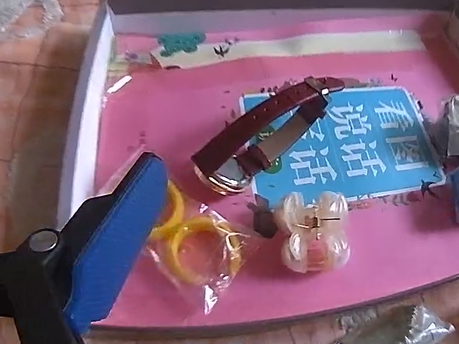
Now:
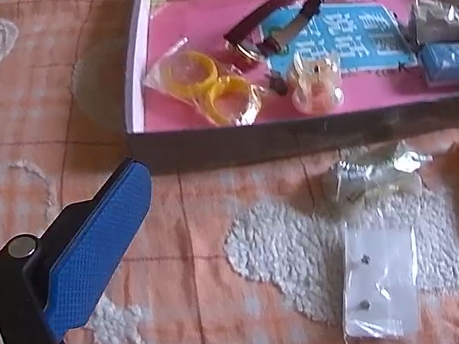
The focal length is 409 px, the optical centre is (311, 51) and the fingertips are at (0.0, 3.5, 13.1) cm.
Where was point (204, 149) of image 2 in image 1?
[165, 330]
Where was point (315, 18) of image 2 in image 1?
[318, 120]
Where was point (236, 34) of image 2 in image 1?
[209, 157]
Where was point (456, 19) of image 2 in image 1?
out of view
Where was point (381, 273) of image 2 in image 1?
out of view
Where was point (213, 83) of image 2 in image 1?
[177, 228]
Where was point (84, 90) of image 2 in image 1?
[20, 204]
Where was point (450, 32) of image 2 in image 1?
out of view
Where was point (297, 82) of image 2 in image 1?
[289, 232]
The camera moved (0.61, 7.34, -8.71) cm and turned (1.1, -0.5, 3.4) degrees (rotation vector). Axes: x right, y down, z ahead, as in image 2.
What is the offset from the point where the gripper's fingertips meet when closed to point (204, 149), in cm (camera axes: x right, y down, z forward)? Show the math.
Same point in image 1: (165, 330)
Lens distortion: too large to triangulate
Estimated depth ≈ 22.2 cm
Right of the camera ≈ -6.1 cm
Down from the camera ≈ 5.6 cm
From the fingertips = (right, down, depth) − fingertips = (-6.1, 5.6, 22.2) − (0.0, 3.5, 13.1) = (-6.1, 2.1, 9.1) cm
Would the fingertips close on that exact spot? no
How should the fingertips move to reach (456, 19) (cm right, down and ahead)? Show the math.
Same point in image 1: out of view, so can't triangulate
Estimated depth ≈ 33.0 cm
Right of the camera ≈ 12.2 cm
Down from the camera ≈ -2.7 cm
From the fingertips = (right, down, depth) − fingertips = (12.2, -2.7, 33.0) − (0.0, 3.5, 13.1) = (12.2, -6.2, 19.9) cm
Would the fingertips close on that exact spot? no
